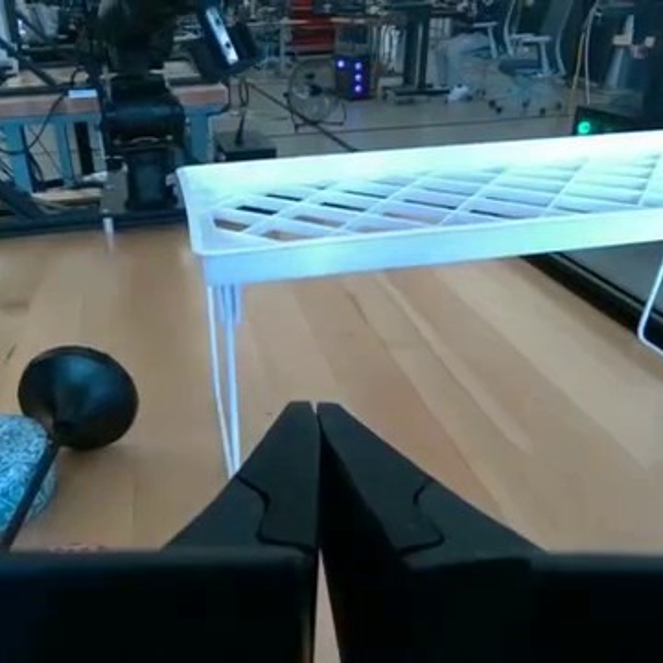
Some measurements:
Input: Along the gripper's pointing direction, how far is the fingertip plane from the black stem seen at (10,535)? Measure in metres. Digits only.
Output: 0.14
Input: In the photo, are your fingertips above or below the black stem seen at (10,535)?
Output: above
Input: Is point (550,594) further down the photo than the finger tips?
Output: yes
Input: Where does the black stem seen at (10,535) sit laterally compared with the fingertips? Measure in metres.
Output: left: 0.13
